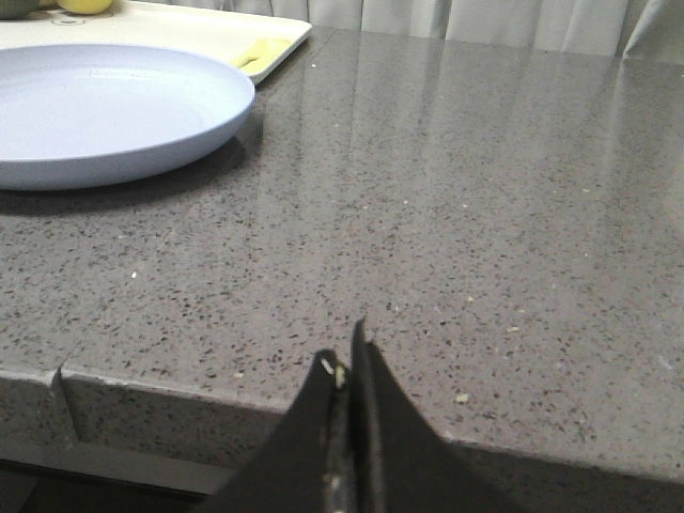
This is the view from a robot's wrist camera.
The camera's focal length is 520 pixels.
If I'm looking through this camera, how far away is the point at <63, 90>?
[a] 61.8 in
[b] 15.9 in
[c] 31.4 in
b

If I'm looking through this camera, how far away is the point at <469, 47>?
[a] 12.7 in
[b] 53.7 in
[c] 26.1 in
c

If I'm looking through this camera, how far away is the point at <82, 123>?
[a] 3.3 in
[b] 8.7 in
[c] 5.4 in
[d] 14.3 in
d

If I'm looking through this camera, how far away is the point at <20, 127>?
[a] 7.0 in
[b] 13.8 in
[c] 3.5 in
b

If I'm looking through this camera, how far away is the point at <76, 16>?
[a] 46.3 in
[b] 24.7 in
b

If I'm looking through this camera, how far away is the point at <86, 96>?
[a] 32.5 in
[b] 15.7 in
b

